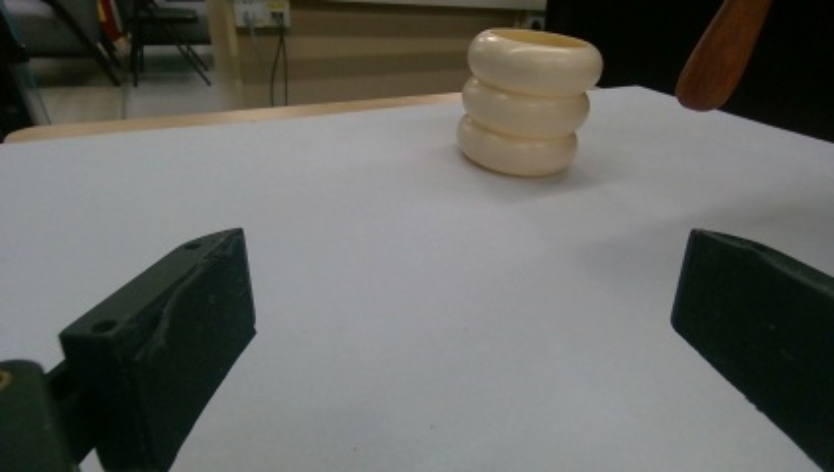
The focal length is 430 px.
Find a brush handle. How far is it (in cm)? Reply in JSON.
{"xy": [716, 63], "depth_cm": 24.1}
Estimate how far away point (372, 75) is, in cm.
164.9
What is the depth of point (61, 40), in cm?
254.2
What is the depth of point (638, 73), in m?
1.066
